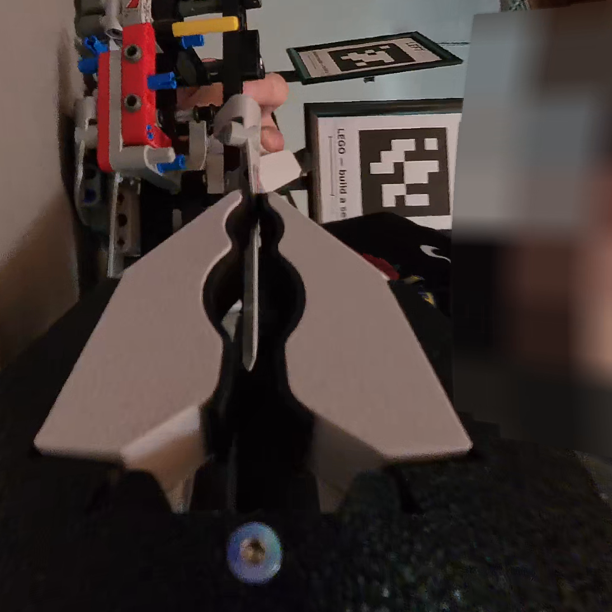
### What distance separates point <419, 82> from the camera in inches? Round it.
128 inches

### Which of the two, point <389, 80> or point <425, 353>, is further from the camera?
Point <389, 80>

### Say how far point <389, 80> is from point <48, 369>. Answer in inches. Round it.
142 inches

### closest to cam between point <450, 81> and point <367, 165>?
Point <367, 165>

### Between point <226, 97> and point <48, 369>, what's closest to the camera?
Point <48, 369>

